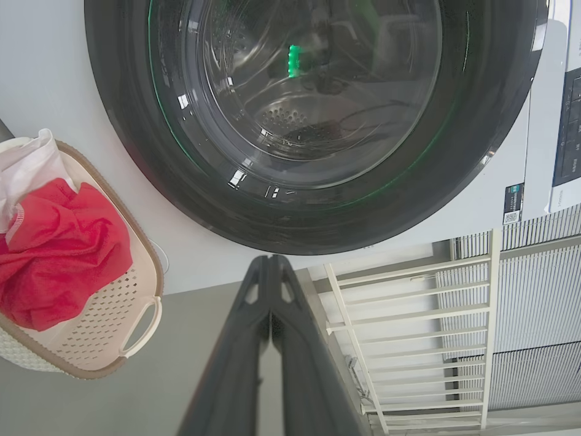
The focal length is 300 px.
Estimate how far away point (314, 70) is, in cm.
37.7
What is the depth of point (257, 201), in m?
0.434
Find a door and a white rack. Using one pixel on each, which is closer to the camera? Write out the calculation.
Door: at (134, 154), depth ~ 40.4 cm
White rack: at (420, 315), depth ~ 167.4 cm
Comparison: 40.4 < 167.4
Answer: door
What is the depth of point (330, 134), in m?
0.415
